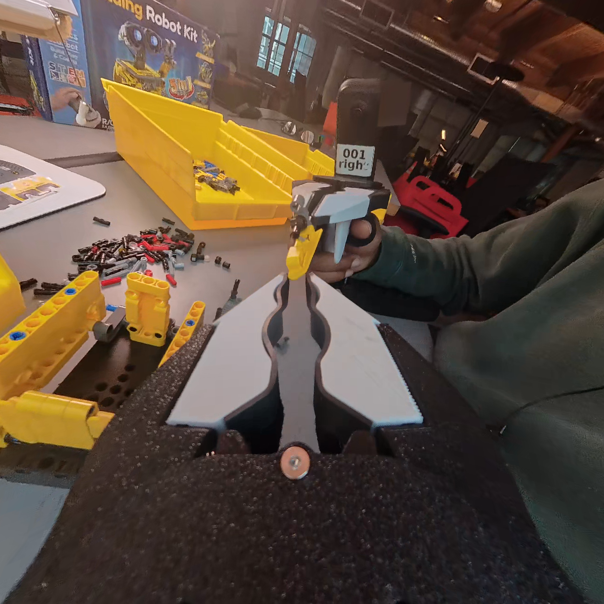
pixel column 109, row 356 vs pixel column 430, row 177 farther: Pixel column 430, row 177
depth reading for pixel column 174, row 216: 0.371 m
pixel column 545, row 145 distance from viewpoint: 4.611 m
pixel column 344, row 477 depth: 0.050 m
nearer item, pixel column 297, row 134 vs pixel column 172, row 128: Pixel column 172, row 128
spatial distance pixel column 172, row 128 to pixel column 297, row 134: 0.674 m
real distance pixel column 545, row 145 to pixel column 430, row 177: 2.340 m
